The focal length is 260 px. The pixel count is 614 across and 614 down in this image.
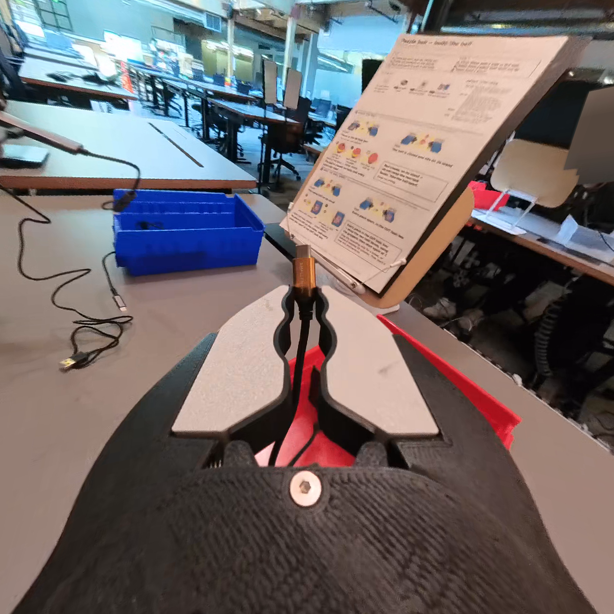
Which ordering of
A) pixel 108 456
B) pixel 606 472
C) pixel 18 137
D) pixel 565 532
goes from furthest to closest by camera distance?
pixel 18 137, pixel 606 472, pixel 565 532, pixel 108 456

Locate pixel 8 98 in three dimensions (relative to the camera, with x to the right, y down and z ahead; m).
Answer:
(-2.396, -1.674, 2.077)

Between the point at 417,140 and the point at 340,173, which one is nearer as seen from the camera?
the point at 417,140

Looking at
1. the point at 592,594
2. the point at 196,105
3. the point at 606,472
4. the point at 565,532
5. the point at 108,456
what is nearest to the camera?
the point at 108,456

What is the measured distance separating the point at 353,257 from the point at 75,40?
274.26 inches

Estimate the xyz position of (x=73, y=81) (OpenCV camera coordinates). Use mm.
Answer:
(-1991, -1923, 2208)

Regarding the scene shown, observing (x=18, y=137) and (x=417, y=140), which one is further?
(x=18, y=137)

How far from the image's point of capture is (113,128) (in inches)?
49.26

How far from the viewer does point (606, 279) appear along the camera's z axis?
1.095 meters

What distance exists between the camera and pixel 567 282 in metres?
1.242

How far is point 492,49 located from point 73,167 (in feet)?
3.471

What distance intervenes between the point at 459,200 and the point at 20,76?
10.608 ft

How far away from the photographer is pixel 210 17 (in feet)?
16.042

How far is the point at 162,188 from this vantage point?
0.890 meters

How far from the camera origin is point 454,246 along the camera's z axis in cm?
235.1

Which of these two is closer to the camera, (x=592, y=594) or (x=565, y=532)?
(x=592, y=594)

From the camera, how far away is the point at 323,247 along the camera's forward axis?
0.522 metres

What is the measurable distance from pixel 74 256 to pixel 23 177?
36.9 cm

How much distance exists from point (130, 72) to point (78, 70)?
252.5 cm

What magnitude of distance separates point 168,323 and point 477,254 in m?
1.916

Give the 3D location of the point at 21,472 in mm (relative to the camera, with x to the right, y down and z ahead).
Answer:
(-285, 165, 261)

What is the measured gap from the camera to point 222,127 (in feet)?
13.483

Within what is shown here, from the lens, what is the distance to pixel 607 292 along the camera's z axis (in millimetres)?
1153
